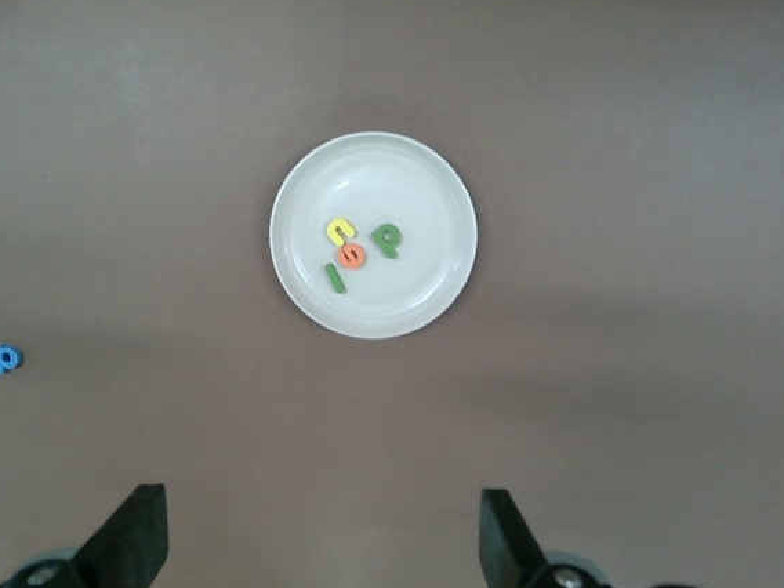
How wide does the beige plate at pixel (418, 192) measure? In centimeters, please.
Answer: roughly 19.8 centimeters
